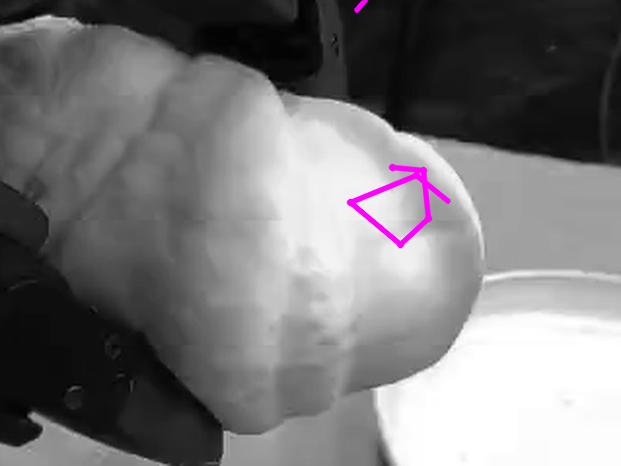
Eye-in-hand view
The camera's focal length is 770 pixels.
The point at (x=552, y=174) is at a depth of 52 cm.
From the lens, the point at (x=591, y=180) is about 52 cm away.
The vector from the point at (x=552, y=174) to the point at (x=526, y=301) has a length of 20 cm.
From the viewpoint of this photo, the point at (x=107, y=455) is 25 cm away.
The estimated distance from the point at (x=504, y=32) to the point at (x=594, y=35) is 10 cm.
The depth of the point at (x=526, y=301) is 34 cm.
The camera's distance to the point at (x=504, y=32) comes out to 94 cm.
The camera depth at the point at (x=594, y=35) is 93 cm.
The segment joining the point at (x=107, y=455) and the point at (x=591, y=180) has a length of 38 cm.
